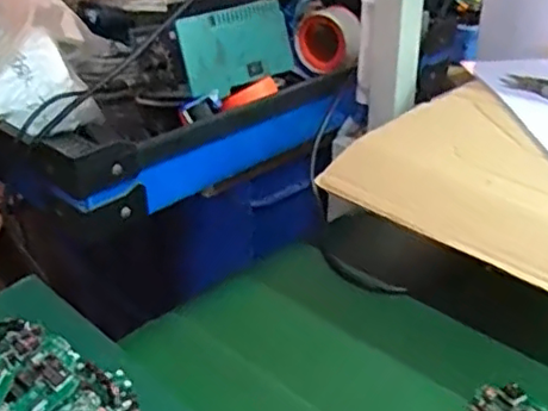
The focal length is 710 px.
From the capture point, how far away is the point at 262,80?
77.2 centimetres

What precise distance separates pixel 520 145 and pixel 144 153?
34.2 centimetres

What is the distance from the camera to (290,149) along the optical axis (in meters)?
0.83

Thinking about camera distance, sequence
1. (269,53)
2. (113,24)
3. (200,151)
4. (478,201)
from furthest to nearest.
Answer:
(113,24)
(269,53)
(200,151)
(478,201)

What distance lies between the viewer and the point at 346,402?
0.61m

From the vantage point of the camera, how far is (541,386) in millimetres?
537

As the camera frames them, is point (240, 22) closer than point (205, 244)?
Yes

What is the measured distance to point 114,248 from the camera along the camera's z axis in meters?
1.20

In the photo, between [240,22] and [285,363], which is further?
[240,22]

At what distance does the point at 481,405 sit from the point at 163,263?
2.611 ft

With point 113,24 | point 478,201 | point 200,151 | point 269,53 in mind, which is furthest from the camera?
point 113,24

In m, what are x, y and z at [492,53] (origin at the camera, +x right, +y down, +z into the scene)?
(0.293, -0.204, 0.950)

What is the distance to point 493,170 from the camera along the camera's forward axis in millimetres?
604

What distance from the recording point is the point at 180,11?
0.72 m

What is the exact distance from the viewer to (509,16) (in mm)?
923

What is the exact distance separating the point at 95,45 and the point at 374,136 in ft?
1.35

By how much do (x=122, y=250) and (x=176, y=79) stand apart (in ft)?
1.63

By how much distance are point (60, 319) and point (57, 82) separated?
1.023ft

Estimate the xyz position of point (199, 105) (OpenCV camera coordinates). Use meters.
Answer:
(-0.075, -0.101, 0.717)

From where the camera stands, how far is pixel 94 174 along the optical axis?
61.9 cm

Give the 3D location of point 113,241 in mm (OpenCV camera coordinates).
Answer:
(-269, 60, 1186)

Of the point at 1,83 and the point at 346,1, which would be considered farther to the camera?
the point at 346,1

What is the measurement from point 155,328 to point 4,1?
0.37 meters
